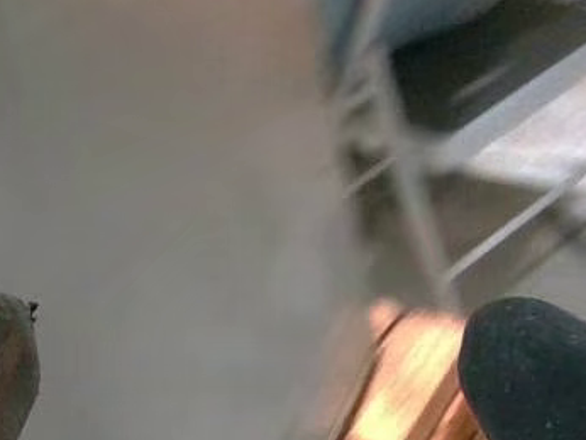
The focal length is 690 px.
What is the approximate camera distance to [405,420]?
75.8 cm

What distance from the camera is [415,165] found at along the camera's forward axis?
85.0cm

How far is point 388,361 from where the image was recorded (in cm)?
82.1

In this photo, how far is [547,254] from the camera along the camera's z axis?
114.5 centimetres

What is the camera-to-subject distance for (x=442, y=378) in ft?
2.60

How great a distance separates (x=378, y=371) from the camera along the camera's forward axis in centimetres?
81.3

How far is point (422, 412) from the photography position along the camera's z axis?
76.6 centimetres

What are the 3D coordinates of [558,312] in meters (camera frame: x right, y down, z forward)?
(0.032, 0.012, 0.089)

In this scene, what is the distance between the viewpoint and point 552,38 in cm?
93.5

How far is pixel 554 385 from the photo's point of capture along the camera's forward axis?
0.272 feet
